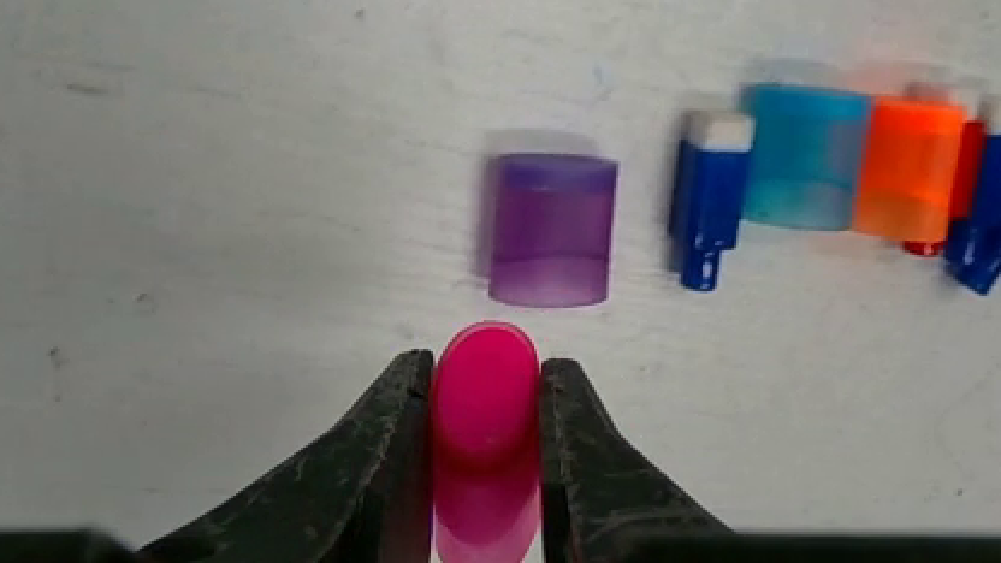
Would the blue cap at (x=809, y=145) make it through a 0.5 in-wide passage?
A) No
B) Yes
A
